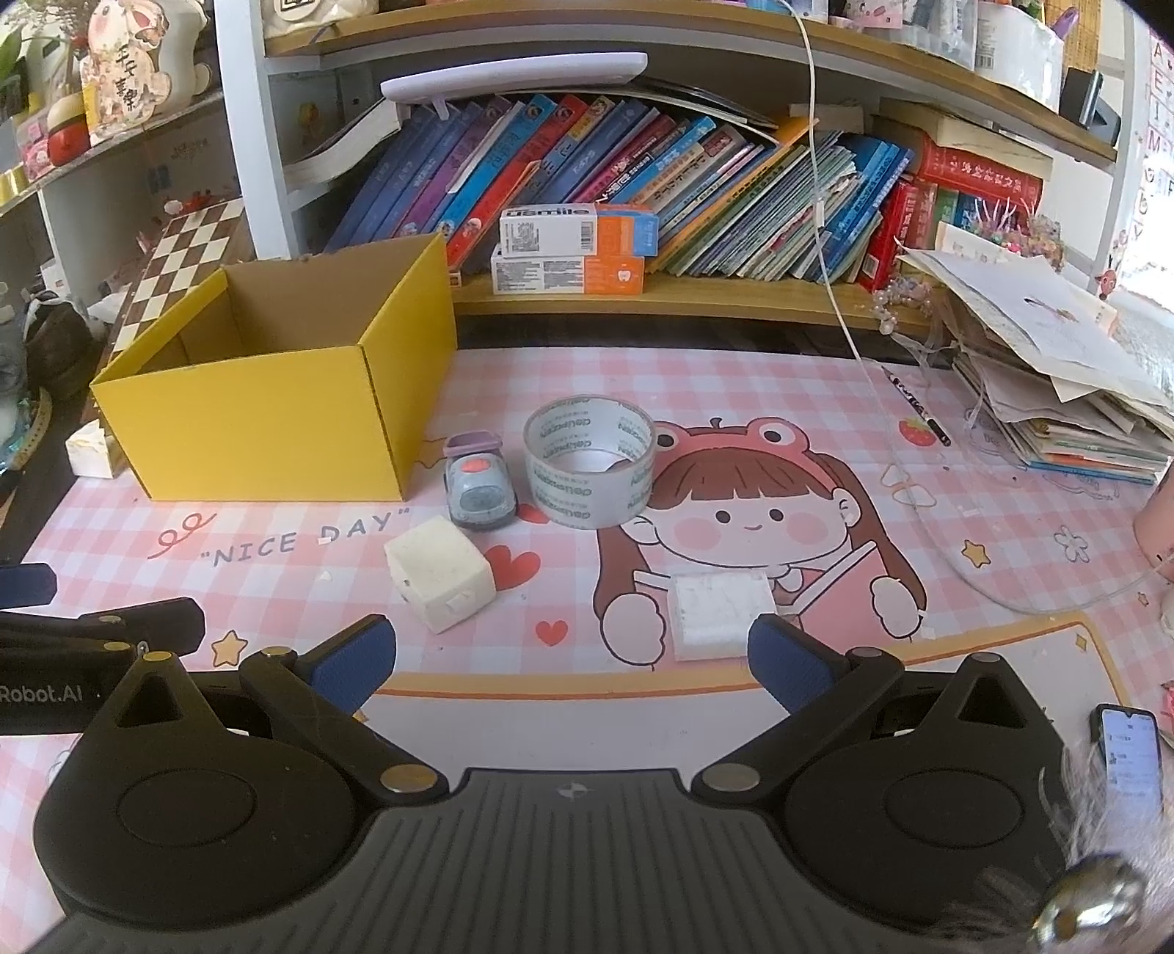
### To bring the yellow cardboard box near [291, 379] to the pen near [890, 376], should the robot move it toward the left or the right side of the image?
right

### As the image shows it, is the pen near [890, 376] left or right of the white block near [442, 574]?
right

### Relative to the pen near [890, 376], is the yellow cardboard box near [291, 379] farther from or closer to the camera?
closer

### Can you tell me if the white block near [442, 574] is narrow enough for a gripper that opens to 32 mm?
no

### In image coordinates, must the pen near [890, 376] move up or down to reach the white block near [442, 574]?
down

